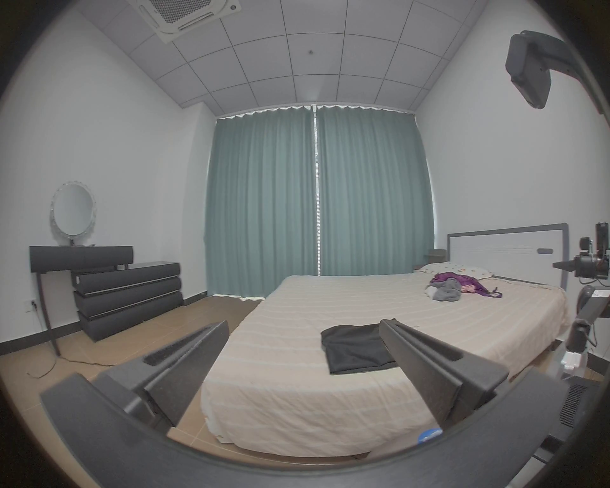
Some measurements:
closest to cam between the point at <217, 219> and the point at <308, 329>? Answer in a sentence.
The point at <308, 329> is the nearer one.
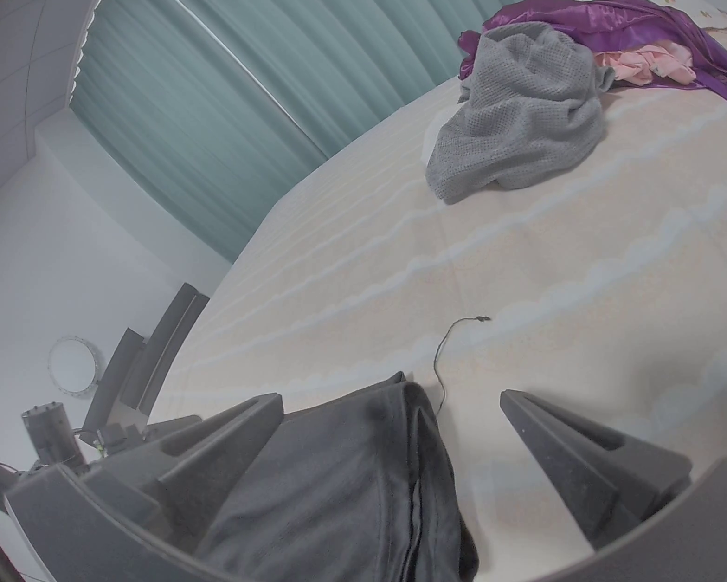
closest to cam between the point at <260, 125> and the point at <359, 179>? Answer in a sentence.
The point at <359, 179> is the nearer one.
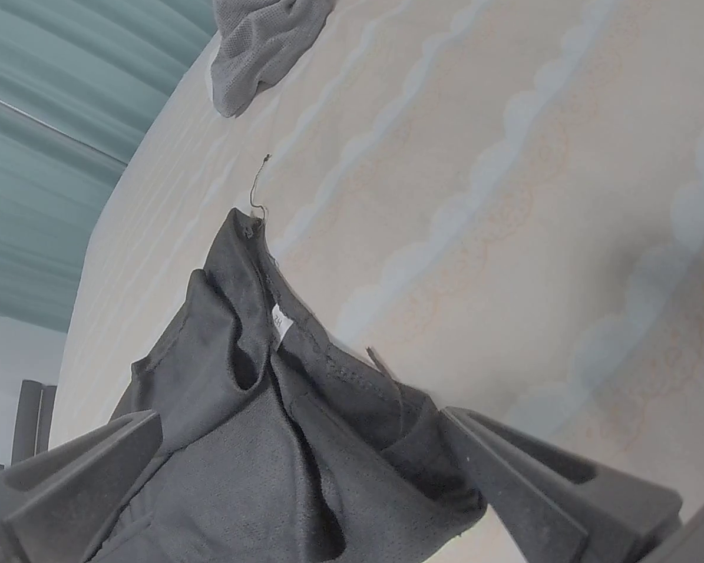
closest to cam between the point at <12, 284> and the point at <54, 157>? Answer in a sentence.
The point at <54, 157> is the nearer one.
